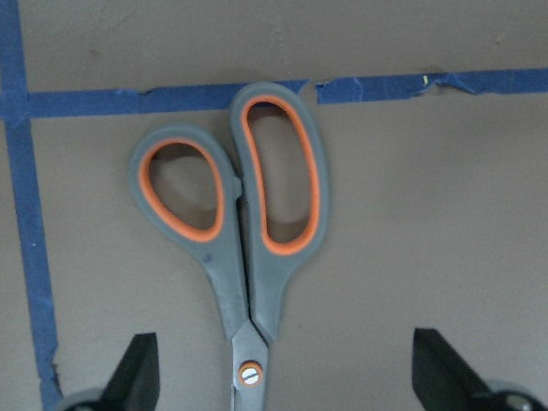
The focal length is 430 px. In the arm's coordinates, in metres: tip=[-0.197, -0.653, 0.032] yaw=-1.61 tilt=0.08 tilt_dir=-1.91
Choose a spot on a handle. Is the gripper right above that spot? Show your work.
Handle: at (274, 260)
Where the gripper would land: (274, 318)
Gap right in the image ≈ 0.000 m
Gap up in the image ≈ 0.026 m
Image right, in the arm's axes = (cos(yaw), sin(yaw)) = (cos(-1.61), sin(-1.61)) = (-0.039, -0.999)
Image up, in the arm's axes = (-sin(yaw), cos(yaw)) = (0.999, -0.039)
Move = gap right · image right + gap up · image up = 0.000 · (-0.039, -0.999) + 0.026 · (0.999, -0.039) = (0.026, -0.001) m
Goal = tip + move = (-0.197, -0.653) + (0.026, -0.001) = (-0.171, -0.654) m
Length of the move = √(0.026² + (-0.001)²) = 0.026 m
Lined up (within 0.02 m)? 0.026 ≥ 0.02, so no
